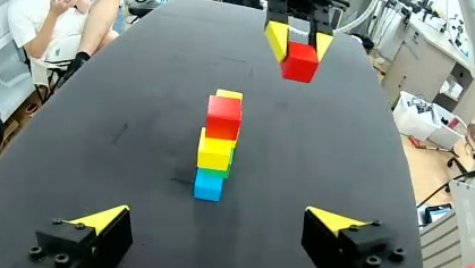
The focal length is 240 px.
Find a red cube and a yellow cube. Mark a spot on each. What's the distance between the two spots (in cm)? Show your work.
Red cube: at (223, 109), depth ≈ 21.7 cm
Yellow cube: at (213, 151), depth ≈ 22.1 cm
Difference across the image ≈ 4.0 cm
Depth difference = 22.1 - 21.7 = 0.4 cm
Distance = √(difference across the image² + depth difference²) = √(4.0² + 0.4²) = 4.0 cm
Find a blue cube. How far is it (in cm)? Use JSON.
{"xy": [209, 185], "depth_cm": 26.0}
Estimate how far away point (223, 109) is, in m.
0.217
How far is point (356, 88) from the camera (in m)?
0.483
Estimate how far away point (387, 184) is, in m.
0.309
